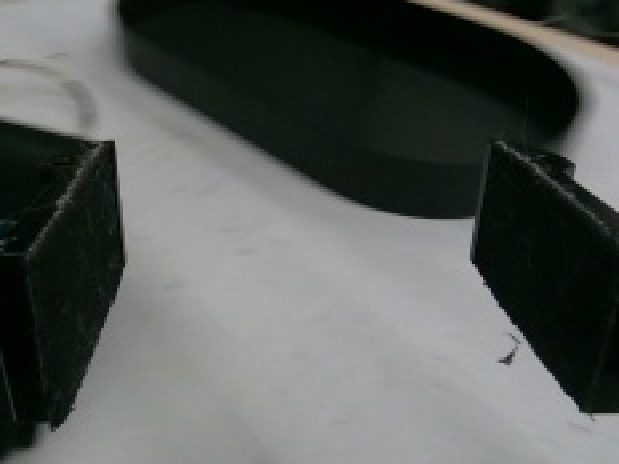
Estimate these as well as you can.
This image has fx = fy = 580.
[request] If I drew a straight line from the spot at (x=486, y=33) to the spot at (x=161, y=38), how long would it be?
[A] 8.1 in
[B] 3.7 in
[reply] [A]
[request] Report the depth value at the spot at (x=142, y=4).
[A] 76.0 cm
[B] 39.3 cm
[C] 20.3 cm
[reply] [B]
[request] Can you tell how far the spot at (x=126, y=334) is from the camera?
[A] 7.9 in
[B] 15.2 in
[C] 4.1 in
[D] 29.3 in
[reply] [A]
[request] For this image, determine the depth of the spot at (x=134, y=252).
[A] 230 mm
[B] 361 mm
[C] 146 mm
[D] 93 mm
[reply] [A]
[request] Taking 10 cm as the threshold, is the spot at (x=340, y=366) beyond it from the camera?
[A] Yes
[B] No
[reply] [A]
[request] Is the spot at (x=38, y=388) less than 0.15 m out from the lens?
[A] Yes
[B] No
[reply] [A]
